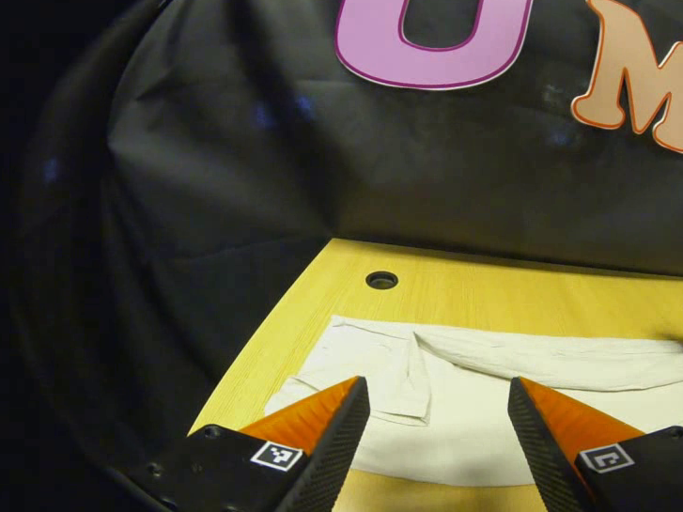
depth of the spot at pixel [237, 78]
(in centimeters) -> 42.2 centimeters
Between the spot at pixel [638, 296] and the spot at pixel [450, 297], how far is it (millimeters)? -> 396 millimeters
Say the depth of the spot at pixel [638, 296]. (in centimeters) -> 36.1 centimeters
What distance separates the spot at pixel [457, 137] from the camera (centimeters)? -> 39.7 centimeters
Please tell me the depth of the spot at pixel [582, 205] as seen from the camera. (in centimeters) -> 38.2 centimeters
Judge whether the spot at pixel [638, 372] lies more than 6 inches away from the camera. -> yep
